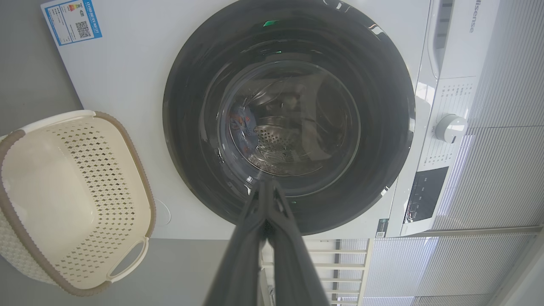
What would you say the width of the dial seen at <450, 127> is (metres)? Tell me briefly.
The breadth of the dial seen at <450, 127> is about 0.056 m.

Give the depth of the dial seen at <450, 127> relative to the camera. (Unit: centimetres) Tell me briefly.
The dial seen at <450, 127> lies at roughly 39.6 cm from the camera.

